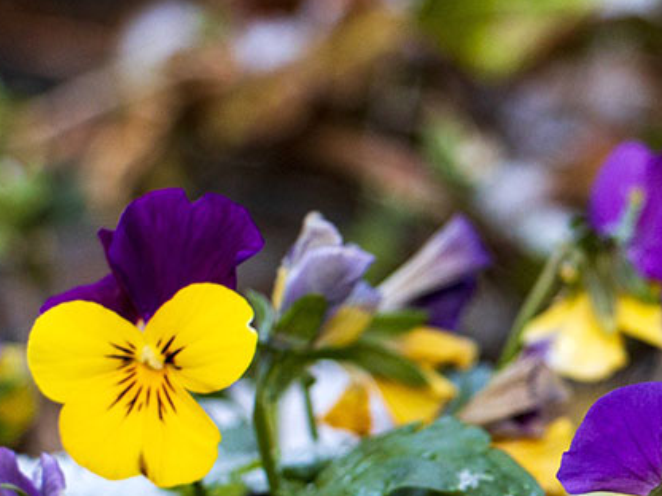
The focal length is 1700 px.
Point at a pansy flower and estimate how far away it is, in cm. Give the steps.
Pixel: (151, 339)
Edge pixels: (104, 476), (206, 196)
Size in the image = sqrt((206 - 104)^2 + (476 - 196)^2) = 298 px
Real size: about 3.3 cm
Depth = focal length * real size / size in the image = 1700 * 3.3 / 298 = 18.8 cm
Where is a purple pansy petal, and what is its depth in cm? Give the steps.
Pixel: (179, 245)
Edge pixels: (110, 266), (253, 223)
Size in the image = sqrt((253 - 110)^2 + (266 - 223)^2) = 149 px
Real size: about 1.7 cm
Depth = focal length * real size / size in the image = 1700 * 1.7 / 149 = 19.4 cm
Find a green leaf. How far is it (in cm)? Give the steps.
Pixel: (424, 468)
Edge pixels: (319, 474), (521, 466)
Size in the image = sqrt((521 - 319)^2 + (474 - 466)^2) = 202 px
Real size: about 2.5 cm
Depth = focal length * real size / size in the image = 1700 * 2.5 / 202 = 21.0 cm
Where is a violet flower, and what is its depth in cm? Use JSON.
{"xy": [640, 468], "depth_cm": 18.8}
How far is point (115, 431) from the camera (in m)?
0.188
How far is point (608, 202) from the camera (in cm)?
24.9
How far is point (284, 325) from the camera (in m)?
0.208
